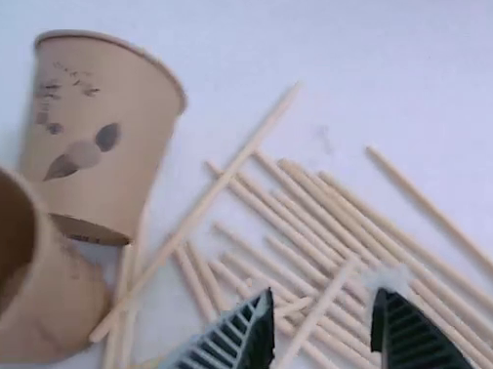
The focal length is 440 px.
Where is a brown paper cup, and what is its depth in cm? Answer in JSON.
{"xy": [108, 103], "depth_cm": 16.4}
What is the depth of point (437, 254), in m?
0.222
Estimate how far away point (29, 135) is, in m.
0.168
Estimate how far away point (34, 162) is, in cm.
16.2
